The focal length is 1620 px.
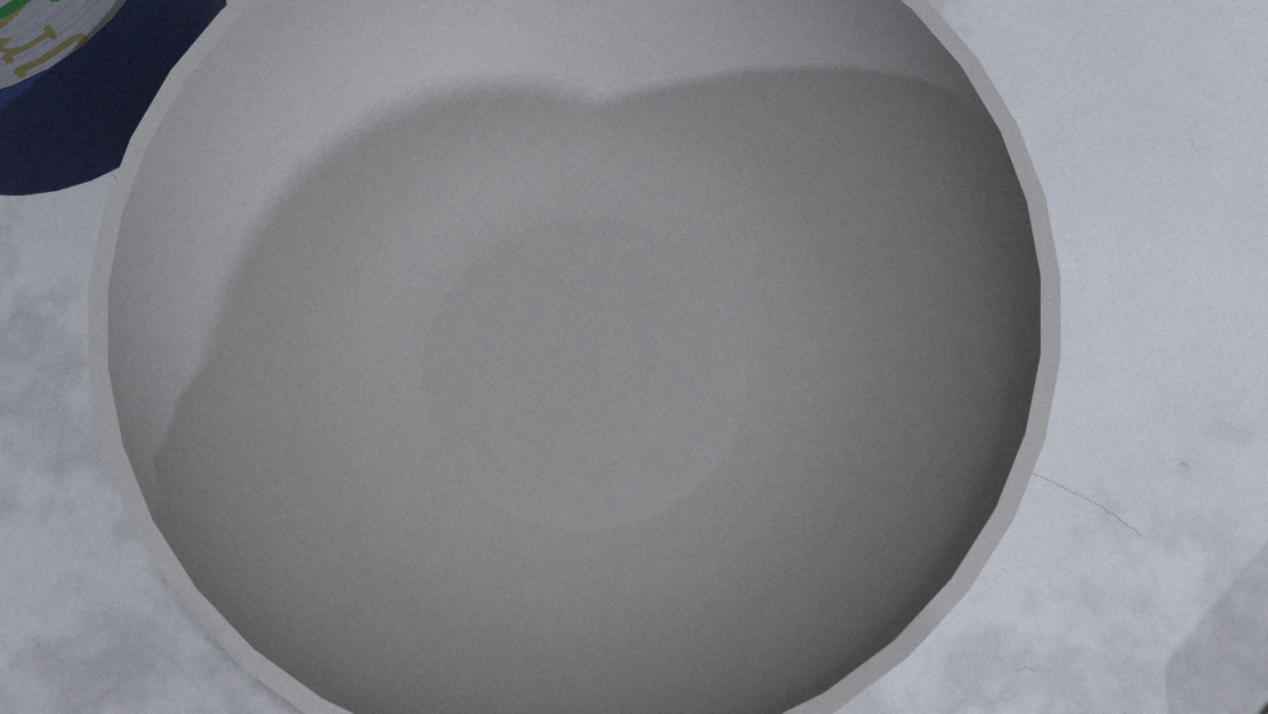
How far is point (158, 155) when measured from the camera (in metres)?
0.259

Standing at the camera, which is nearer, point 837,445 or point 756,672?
point 756,672

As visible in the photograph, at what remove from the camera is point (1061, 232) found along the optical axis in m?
0.302

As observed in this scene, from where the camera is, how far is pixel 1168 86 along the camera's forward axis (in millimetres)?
310

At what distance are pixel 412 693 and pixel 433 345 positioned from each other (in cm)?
6.8

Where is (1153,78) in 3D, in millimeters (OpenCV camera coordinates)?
(99, -53, 311)

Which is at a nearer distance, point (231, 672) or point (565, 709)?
point (565, 709)

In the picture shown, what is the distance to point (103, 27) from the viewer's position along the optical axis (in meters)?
0.273

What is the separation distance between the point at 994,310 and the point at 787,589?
0.186ft

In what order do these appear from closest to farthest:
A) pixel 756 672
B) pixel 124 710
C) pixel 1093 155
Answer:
pixel 756 672 < pixel 124 710 < pixel 1093 155

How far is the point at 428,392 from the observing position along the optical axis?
0.952 ft

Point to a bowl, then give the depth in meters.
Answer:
[573,347], 0.292 meters

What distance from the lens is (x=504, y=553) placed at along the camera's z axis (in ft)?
0.921

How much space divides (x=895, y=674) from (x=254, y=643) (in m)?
0.110

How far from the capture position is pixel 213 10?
1.013 feet

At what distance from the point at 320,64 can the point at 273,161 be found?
1.9 cm

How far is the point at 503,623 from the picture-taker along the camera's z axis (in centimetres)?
27.2

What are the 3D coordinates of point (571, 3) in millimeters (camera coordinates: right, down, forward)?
(-11, -63, 290)
